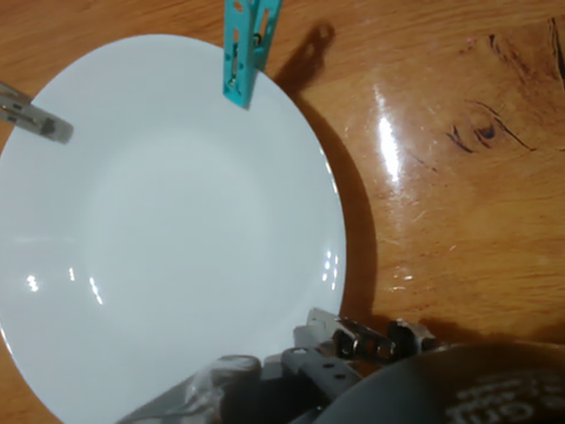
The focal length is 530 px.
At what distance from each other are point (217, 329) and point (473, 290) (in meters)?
0.127

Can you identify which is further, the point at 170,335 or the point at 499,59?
the point at 170,335

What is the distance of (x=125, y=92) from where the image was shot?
0.899ft

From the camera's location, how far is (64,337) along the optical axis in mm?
290

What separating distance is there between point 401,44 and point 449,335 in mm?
134

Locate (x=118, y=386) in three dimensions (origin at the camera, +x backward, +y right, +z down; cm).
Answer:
(-28.0, -8.7, 9.2)

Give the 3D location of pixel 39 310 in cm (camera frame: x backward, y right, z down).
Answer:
(-29.3, -13.5, 5.5)

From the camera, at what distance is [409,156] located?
0.248 m

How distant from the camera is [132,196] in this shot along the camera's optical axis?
0.962 feet

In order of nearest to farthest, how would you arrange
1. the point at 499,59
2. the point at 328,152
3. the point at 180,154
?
the point at 499,59 < the point at 328,152 < the point at 180,154

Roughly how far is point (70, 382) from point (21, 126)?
13.8cm

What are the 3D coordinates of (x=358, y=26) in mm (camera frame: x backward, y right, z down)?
(-256, 36, -88)

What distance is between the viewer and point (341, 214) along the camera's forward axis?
0.730 ft

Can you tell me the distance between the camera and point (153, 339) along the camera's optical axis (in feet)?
0.944

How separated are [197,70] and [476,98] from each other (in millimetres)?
128

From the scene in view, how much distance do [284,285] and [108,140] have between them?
0.412ft

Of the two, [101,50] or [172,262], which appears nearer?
[101,50]

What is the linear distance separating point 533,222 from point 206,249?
0.155 meters

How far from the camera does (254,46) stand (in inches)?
8.85

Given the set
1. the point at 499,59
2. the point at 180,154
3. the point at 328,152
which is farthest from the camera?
the point at 180,154

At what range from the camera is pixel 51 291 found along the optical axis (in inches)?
11.63

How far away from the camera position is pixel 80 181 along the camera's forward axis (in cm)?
29.6

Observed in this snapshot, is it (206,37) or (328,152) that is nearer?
(328,152)
